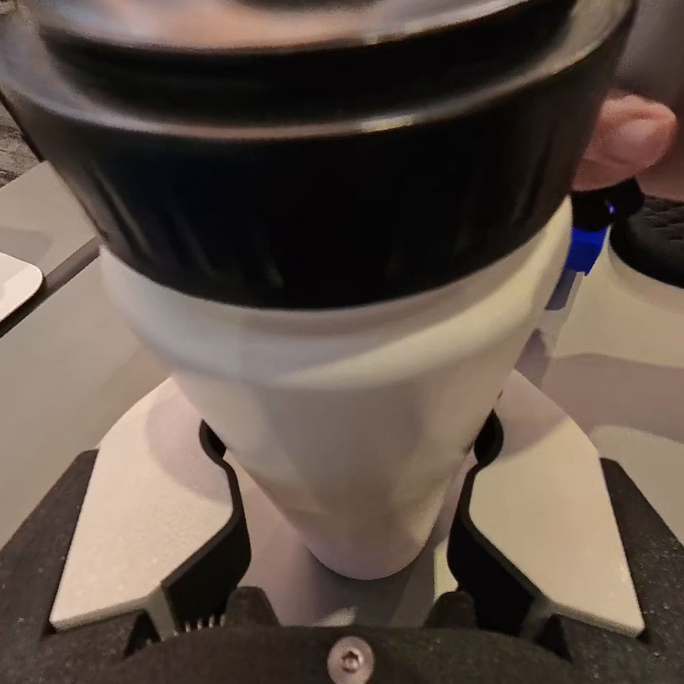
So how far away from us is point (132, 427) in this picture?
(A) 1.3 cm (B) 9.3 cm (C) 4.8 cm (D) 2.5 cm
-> B
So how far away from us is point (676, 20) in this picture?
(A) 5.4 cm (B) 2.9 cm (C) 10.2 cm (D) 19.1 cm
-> C
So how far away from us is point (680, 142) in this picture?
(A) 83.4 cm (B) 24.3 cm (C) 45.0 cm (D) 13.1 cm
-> D
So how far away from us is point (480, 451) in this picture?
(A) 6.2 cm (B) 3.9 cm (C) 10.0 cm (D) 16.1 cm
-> C
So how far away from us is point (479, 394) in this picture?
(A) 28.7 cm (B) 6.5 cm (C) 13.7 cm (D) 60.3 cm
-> B
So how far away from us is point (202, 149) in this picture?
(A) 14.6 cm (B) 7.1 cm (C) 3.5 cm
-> C
